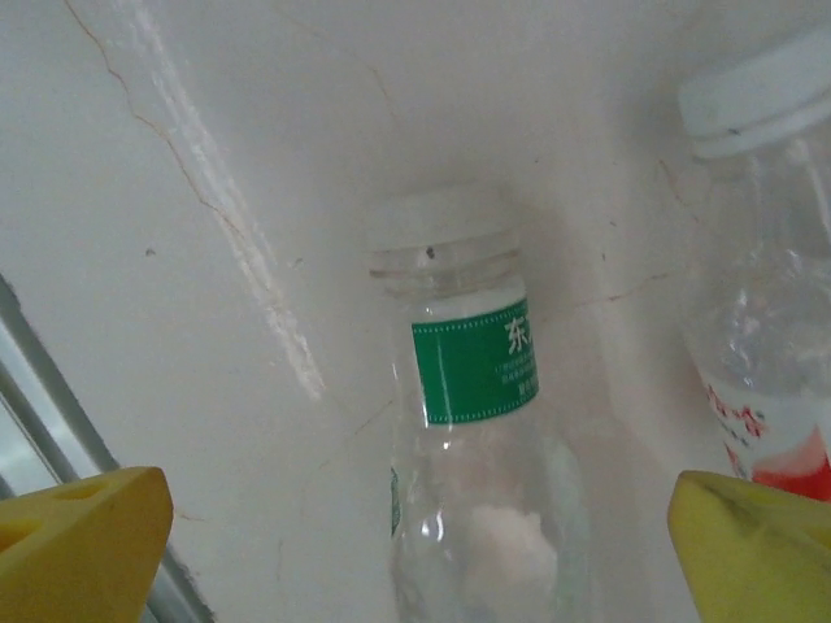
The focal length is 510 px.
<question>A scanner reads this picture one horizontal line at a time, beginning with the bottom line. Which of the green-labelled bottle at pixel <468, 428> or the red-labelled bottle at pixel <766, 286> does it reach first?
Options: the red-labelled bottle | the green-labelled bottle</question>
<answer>the green-labelled bottle</answer>
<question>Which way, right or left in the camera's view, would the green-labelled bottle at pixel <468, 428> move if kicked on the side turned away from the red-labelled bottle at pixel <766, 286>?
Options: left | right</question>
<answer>right</answer>
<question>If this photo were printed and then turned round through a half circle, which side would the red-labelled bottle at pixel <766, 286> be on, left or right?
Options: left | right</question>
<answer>left</answer>
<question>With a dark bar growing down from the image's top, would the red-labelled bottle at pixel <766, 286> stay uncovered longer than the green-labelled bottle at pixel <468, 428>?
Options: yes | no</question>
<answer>no</answer>
